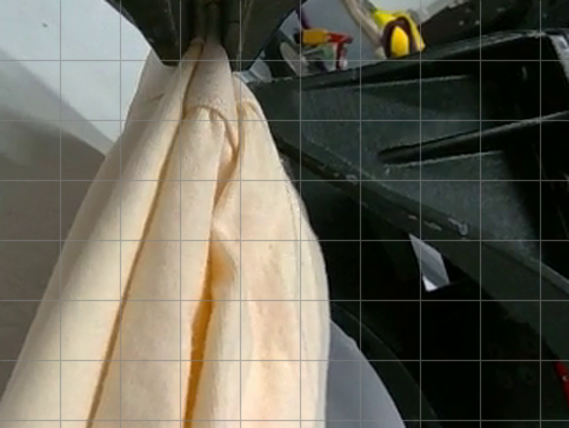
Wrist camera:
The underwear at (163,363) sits 10.0 centimetres from the camera.
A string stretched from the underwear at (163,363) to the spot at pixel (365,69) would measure 10.1 centimetres.
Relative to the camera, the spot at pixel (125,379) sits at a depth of 9.7 centimetres.
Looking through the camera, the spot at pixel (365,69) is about 17.3 centimetres away.
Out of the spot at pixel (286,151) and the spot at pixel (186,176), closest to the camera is the spot at pixel (186,176).
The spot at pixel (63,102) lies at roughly 18.1 centimetres from the camera.
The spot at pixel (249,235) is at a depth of 12.0 centimetres.
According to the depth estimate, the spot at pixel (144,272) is 10.6 centimetres from the camera.
